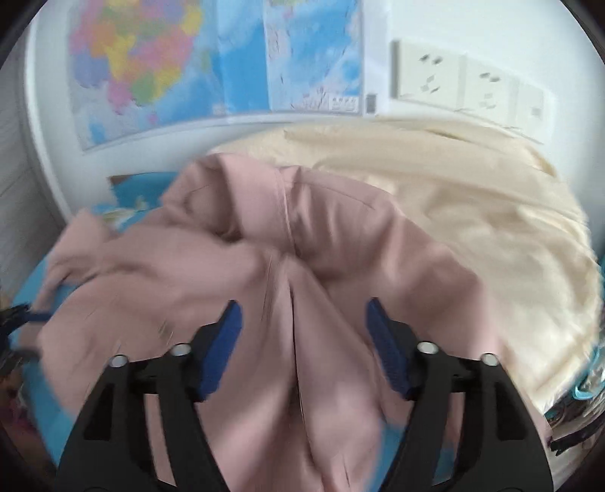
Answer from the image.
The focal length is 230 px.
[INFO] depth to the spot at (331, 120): 0.278 metres
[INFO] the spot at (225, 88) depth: 0.276 metres
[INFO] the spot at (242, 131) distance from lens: 0.324 metres
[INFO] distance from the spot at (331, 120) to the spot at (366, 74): 0.082 metres
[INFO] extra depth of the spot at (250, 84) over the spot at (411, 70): 0.067 metres
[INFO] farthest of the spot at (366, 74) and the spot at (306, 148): The spot at (306, 148)
